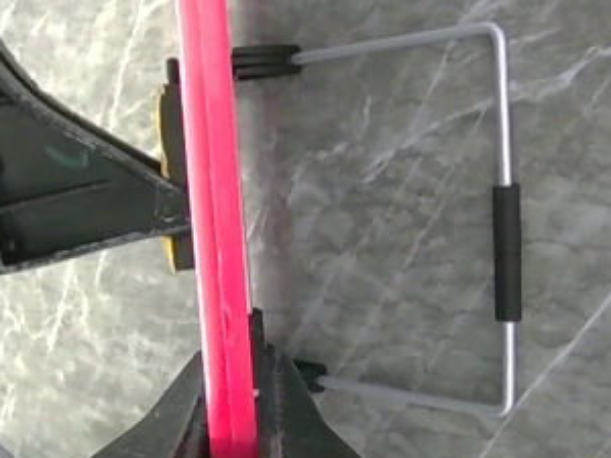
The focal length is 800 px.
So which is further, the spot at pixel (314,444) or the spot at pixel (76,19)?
The spot at pixel (76,19).
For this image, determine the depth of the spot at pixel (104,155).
29.8cm.
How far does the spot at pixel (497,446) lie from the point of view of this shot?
32.5cm.
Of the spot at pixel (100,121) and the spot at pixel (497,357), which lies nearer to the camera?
The spot at pixel (497,357).
